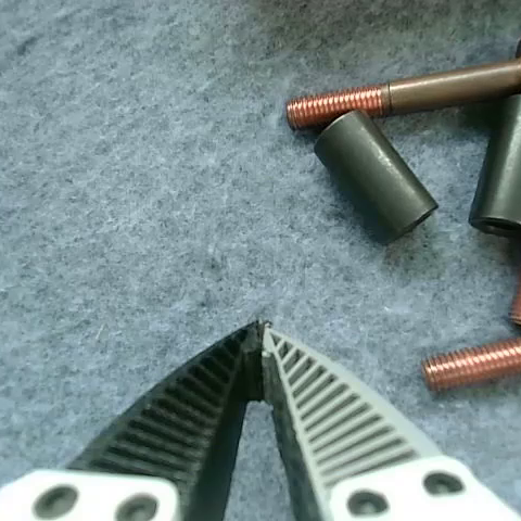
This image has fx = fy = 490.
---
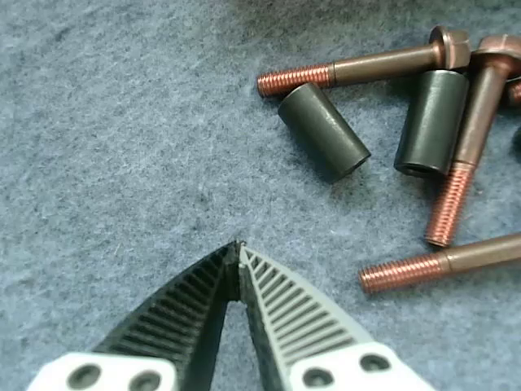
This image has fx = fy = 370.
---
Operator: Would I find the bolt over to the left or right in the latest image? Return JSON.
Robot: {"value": "right"}
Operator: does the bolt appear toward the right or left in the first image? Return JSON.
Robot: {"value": "right"}
